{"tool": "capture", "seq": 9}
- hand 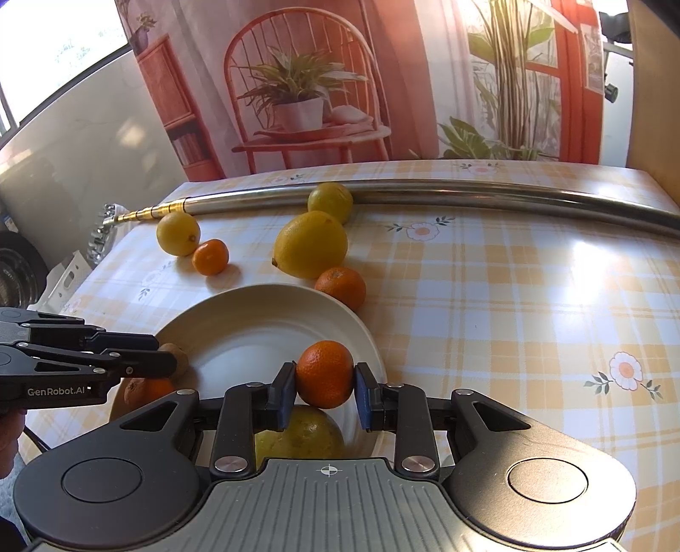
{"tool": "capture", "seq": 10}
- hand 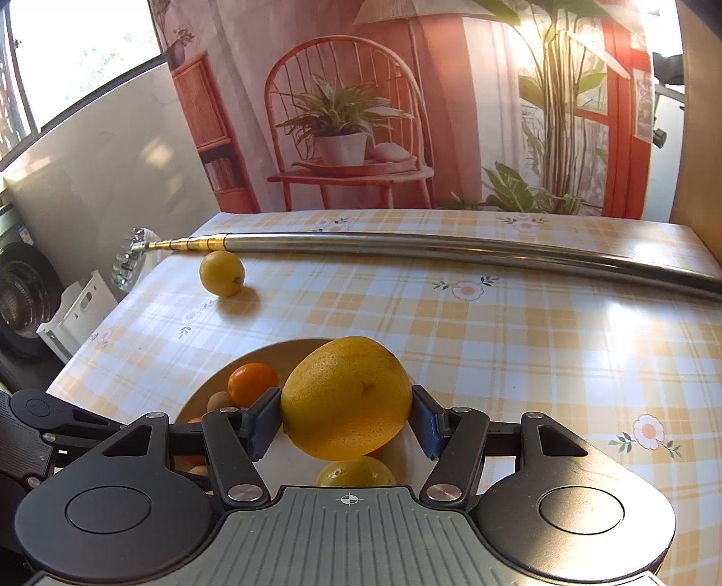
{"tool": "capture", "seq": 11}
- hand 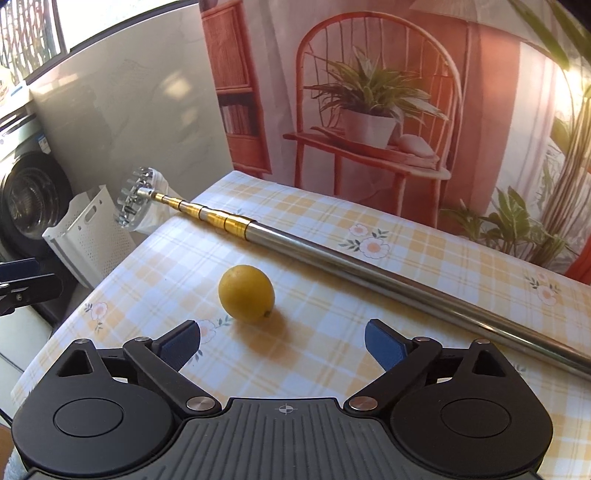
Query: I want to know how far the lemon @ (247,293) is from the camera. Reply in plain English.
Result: Approximately 259 millimeters.
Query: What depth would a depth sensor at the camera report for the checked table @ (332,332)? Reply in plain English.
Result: The depth is 269 millimeters.
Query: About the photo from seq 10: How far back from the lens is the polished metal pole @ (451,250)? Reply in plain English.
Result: About 345 millimeters.
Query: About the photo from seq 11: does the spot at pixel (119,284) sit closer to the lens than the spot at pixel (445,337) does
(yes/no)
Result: No.
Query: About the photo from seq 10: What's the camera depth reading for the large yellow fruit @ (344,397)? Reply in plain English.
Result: It's 115 millimeters away.
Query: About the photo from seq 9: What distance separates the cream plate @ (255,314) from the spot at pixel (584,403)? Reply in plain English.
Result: roughly 245 millimeters
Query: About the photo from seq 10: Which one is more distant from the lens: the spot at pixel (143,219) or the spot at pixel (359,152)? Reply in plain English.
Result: Looks like the spot at pixel (143,219).
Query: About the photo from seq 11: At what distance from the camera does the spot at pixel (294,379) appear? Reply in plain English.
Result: 240 millimeters.
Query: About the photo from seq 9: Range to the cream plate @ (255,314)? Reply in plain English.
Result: It's about 247 millimeters away.
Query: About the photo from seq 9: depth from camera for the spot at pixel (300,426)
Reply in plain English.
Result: Close to 124 millimeters.
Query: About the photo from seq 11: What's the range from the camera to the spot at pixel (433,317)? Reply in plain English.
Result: 260 millimeters from the camera.
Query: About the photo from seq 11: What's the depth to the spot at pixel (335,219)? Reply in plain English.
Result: Depth: 399 millimeters.
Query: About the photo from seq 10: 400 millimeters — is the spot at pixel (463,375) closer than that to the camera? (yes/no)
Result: Yes.
